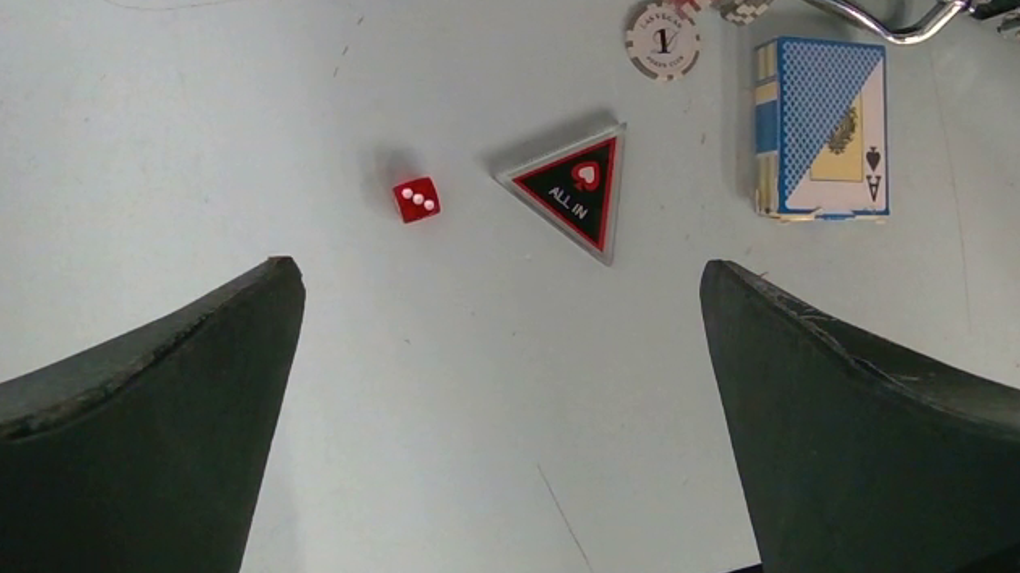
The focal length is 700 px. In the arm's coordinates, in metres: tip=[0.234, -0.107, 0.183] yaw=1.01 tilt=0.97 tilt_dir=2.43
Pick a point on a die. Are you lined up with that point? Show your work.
Die: pixel (418, 198)
Going straight down, the gripper lands at: (417, 257)
Error right in the picture ≈ -0.002 m
Error up in the picture ≈ 0.025 m
Picture right, in the arm's axes = (cos(yaw), sin(yaw)) = (cos(1.01), sin(1.01)) = (0.532, 0.847)
Picture up, in the arm's axes = (-sin(yaw), cos(yaw)) = (-0.847, 0.532)
Move = error right * picture right + error up * picture up = -0.002 * (0.532, 0.847) + 0.025 * (-0.847, 0.532) = (-0.022, 0.012) m
Target = tip + move = (0.234, -0.107) + (-0.022, 0.012) = (0.212, -0.095) m
Length of the move = sqrt((-0.022)^2 + 0.012^2) = 0.025 m
Lined up (within 0.02 m)? 0.025 >= 0.02, so no
